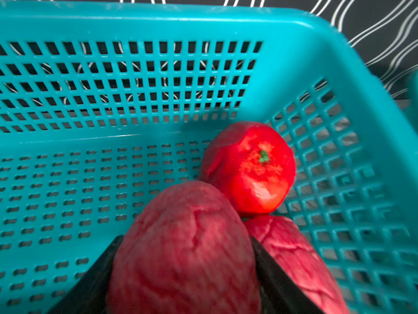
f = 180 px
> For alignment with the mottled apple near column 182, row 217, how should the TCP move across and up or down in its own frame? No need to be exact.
left by 0 cm, up by 3 cm
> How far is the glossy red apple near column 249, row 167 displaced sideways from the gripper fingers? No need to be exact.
right by 4 cm
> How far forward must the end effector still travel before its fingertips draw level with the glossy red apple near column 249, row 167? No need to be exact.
approximately 4 cm
